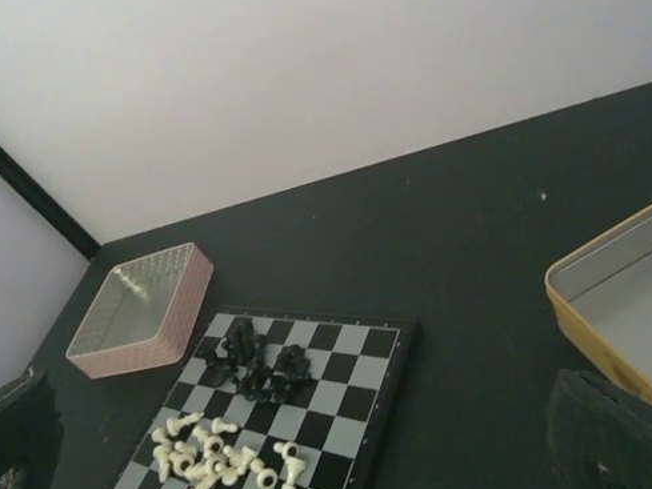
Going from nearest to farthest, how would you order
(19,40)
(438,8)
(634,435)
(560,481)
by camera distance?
(634,435) < (560,481) < (438,8) < (19,40)

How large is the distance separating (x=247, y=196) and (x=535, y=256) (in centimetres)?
50.4

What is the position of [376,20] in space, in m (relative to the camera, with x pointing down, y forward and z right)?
(-0.274, 0.630, 0.062)

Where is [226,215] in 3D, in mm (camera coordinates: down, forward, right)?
(-49, 857, -166)

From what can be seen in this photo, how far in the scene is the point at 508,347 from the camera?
1.516 ft

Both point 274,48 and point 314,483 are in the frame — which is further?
point 274,48

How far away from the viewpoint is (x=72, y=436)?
646mm

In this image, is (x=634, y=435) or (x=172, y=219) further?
(x=172, y=219)

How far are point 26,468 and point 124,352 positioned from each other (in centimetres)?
61.2

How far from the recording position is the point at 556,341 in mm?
446

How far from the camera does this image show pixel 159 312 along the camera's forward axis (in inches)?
29.12

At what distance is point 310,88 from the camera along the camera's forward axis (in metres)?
0.71

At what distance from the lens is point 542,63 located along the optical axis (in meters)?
0.64

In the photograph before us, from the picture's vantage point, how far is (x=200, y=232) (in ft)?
2.81

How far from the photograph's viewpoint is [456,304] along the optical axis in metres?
0.52

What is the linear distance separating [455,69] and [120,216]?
0.67m

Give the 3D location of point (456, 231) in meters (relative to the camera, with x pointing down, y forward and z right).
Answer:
(-0.015, 0.583, 0.142)

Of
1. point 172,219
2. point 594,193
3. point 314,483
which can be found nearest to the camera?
point 314,483

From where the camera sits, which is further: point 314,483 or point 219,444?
point 219,444

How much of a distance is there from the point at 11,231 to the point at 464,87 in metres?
0.81

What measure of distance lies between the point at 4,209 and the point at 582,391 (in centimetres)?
103.3

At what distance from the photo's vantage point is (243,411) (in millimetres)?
525

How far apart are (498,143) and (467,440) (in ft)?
1.24
